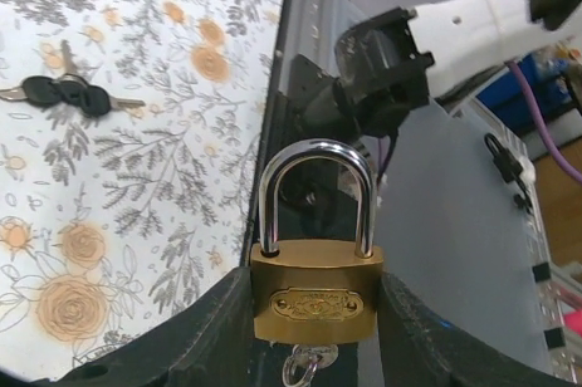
If a strip of tape covers one side edge of the picture far enough to hide the key at [37, 89] but not the brass padlock, which edge is it on: right or left?
Answer:
left
Someone behind the camera has a finger on the brass padlock. Should I tell them to slide it right or left to reach the key at [37, 89]?
Answer:
left
In a top-to-bottom list of what's in the photo, would the key at [37, 89] be placed after the brass padlock?
Answer:
no
Pulled directly away from the camera, would the brass padlock lead the way ahead of the key at [37, 89]?
Answer:
no
With focus locked on the brass padlock, does the key at [37, 89] sit in front of the focus or behind the focus?
Answer:
behind the focus
